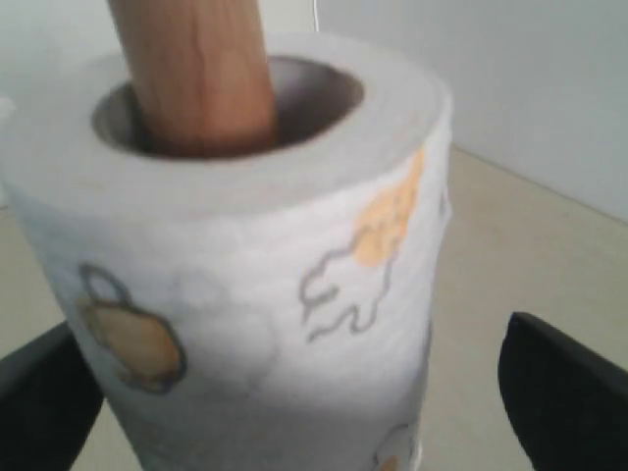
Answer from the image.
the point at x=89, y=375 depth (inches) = 4
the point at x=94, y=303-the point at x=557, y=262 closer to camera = point at x=94, y=303
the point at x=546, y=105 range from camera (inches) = 18
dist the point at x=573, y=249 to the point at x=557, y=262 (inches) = 1
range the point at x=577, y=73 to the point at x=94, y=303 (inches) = 18
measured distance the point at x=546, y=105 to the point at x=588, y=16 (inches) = 3
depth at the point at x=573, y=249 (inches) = 17
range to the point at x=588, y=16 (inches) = 16
